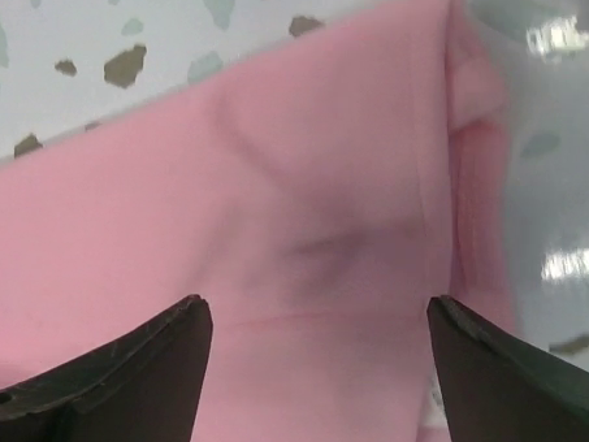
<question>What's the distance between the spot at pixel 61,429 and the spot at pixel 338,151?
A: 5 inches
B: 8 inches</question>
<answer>A</answer>
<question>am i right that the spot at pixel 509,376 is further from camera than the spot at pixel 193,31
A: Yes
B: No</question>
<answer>B</answer>
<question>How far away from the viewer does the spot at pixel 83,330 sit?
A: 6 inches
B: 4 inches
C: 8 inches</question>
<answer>C</answer>
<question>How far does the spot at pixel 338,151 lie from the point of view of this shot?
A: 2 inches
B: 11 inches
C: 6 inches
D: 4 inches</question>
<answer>C</answer>
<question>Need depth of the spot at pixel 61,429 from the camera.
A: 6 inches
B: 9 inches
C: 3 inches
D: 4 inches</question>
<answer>C</answer>
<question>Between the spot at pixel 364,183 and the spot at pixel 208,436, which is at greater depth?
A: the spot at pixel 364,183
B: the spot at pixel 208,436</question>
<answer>B</answer>
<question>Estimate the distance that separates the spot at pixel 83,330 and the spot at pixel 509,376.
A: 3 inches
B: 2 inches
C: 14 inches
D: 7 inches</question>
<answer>D</answer>
